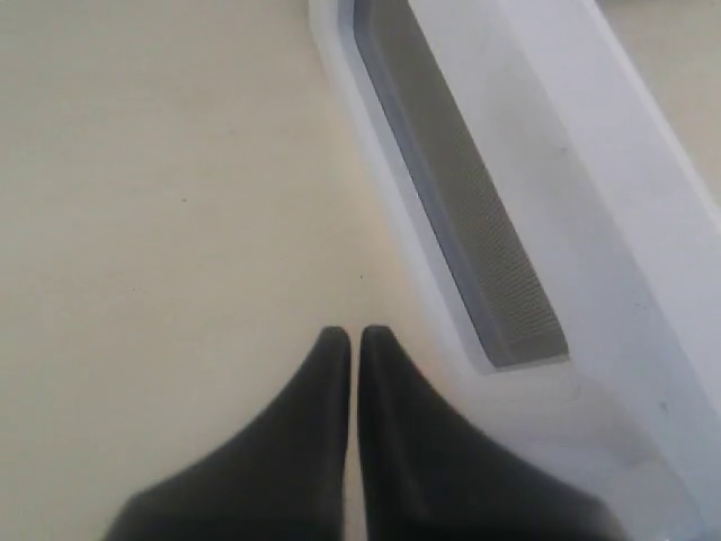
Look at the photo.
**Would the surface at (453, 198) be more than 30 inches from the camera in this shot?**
No

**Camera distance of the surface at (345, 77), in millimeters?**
I'd estimate 374 millimeters.

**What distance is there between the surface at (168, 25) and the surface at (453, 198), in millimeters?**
298 millimeters

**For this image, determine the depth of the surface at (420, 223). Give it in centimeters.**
33.2 centimeters from the camera.

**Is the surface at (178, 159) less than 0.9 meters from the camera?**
Yes

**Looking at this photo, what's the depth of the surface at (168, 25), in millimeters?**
About 452 millimeters from the camera.

